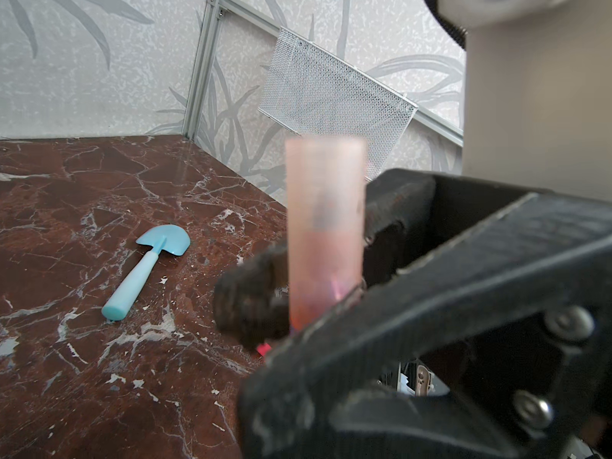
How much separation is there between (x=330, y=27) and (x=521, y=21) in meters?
0.709

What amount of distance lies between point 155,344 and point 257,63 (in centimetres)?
69.8

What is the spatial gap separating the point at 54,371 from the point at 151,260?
0.496 feet

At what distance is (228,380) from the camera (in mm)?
334

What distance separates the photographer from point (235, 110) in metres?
0.806

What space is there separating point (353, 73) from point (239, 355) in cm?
58.7

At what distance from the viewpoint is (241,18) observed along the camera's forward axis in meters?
0.703

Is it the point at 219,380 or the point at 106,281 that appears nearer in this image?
the point at 219,380

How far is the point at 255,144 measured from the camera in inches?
32.14

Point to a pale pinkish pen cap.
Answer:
(325, 179)

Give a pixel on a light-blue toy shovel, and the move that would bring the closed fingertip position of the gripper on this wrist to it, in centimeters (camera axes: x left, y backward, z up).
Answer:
(148, 266), offset (23.0, -29.2, 0.1)

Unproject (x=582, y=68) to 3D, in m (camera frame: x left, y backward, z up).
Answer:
(-0.068, -0.058, 0.037)

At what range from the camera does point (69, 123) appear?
0.597 meters

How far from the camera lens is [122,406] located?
0.903 ft

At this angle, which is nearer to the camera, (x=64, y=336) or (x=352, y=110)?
(x=64, y=336)

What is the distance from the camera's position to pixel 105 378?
28.8 centimetres

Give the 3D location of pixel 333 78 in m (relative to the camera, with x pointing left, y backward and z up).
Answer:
(-0.069, -0.610, 0.336)

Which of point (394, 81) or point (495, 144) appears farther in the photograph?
point (394, 81)

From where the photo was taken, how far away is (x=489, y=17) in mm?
63
